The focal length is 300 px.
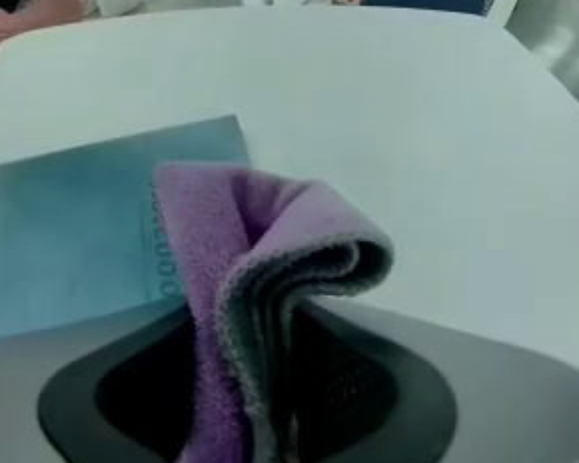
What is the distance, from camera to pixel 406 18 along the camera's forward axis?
0.277m

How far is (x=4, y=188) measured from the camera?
0.139 m

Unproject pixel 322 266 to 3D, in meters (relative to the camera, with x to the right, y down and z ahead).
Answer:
(0.010, 0.011, 0.096)

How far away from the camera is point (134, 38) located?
0.214 meters

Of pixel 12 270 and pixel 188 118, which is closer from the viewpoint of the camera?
pixel 12 270

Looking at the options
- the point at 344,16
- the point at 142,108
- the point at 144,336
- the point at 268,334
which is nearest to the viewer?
the point at 144,336

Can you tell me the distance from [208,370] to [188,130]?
5.57 inches

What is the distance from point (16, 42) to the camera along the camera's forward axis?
0.198 metres

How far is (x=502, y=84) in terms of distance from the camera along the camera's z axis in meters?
0.246

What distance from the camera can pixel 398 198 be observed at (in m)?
0.180

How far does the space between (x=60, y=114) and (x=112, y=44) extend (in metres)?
0.094

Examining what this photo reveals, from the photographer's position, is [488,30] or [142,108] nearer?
[142,108]

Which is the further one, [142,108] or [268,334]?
[142,108]

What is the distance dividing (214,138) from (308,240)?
115 millimetres

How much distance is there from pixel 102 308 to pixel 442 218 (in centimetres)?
18.9

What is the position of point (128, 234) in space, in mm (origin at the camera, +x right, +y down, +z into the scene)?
(-81, 5, 142)

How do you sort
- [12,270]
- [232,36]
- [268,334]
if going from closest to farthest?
1. [268,334]
2. [12,270]
3. [232,36]

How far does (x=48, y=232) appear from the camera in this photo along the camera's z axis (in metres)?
0.135

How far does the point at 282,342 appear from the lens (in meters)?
0.102

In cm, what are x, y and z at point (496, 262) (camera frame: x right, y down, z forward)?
(12.3, 2.4, 17.1)

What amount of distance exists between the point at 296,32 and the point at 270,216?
220 millimetres

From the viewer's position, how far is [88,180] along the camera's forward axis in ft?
0.495

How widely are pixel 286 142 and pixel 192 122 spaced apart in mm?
63
